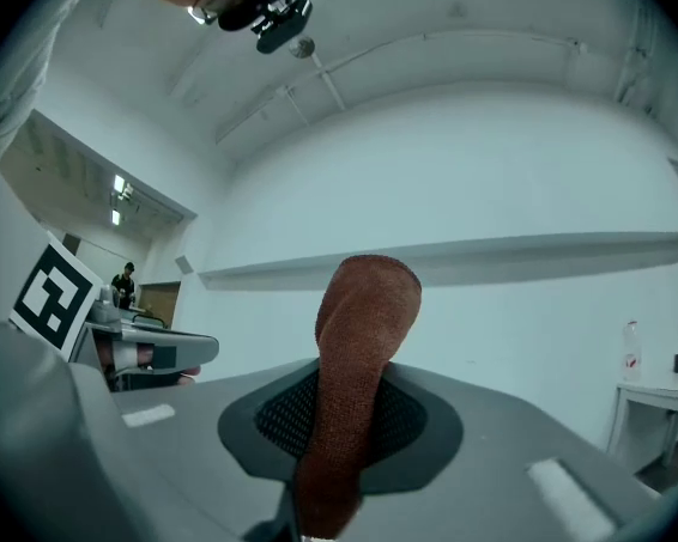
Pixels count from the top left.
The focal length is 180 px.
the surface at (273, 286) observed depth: 120.6 cm
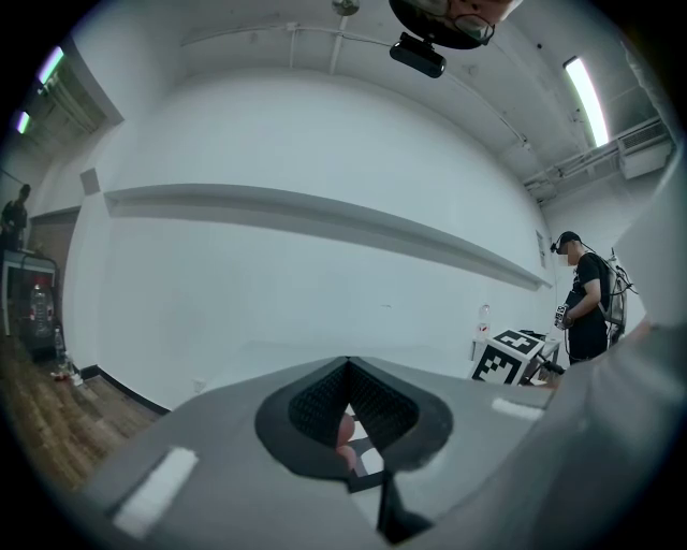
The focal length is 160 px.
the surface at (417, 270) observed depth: 98.7 cm
